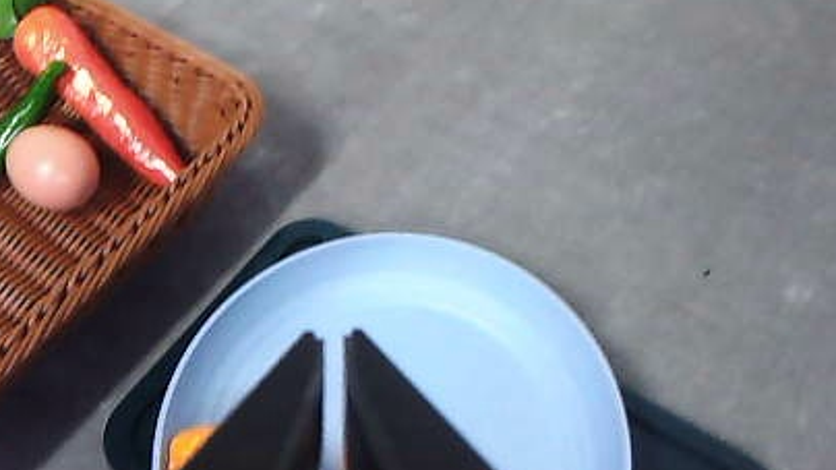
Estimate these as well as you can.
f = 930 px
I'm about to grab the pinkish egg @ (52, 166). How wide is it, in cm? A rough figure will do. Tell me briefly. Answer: A grasp on the pinkish egg @ (52, 166) requires a jaw opening of about 5 cm.
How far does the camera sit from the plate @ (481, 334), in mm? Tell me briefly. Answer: From where the picture was taken, the plate @ (481, 334) is about 441 mm away.
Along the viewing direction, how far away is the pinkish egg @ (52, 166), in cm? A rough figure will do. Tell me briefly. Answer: From where the picture was taken, the pinkish egg @ (52, 166) is about 49 cm away.
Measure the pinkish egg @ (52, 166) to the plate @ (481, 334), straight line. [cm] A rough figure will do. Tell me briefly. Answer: Measured in 3D, the distance from the pinkish egg @ (52, 166) to the plate @ (481, 334) is 24 cm.
